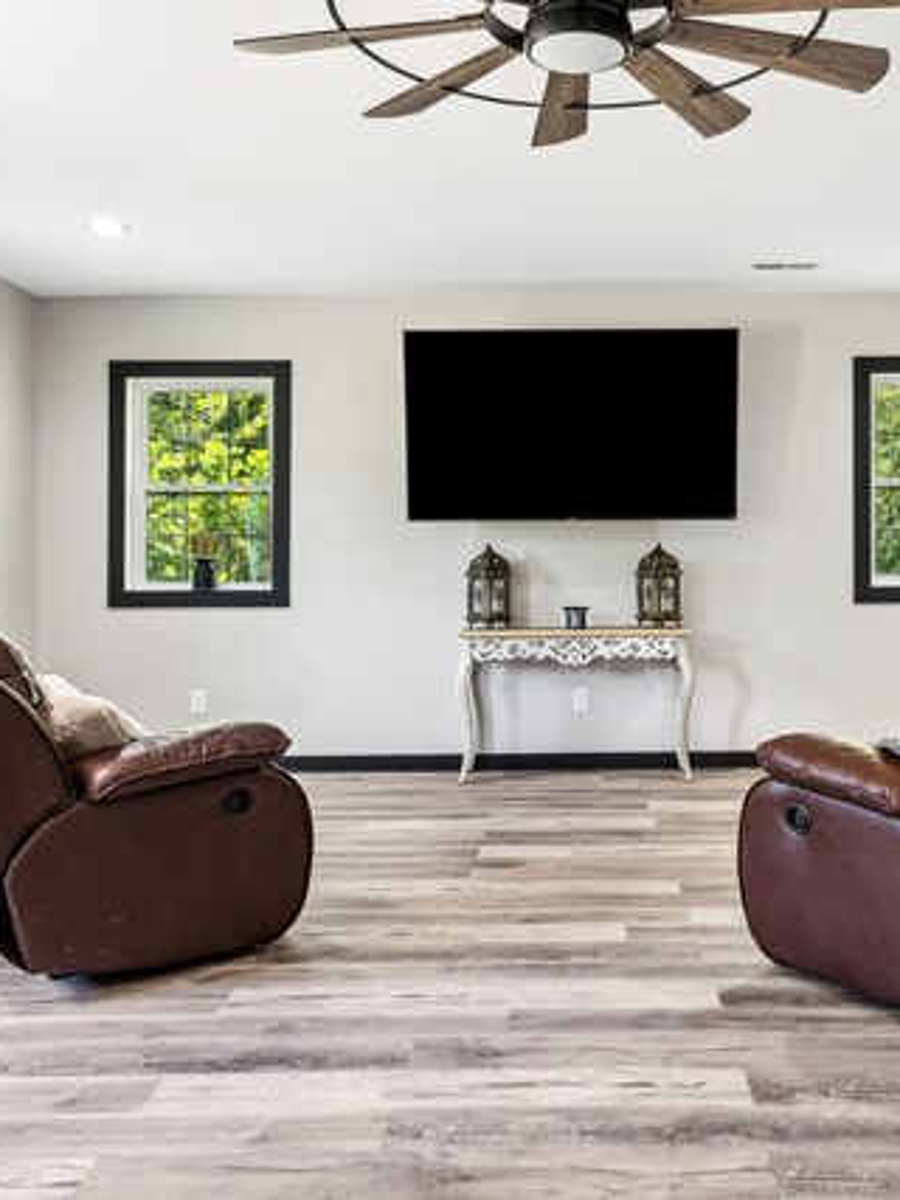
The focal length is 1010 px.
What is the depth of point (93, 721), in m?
2.72
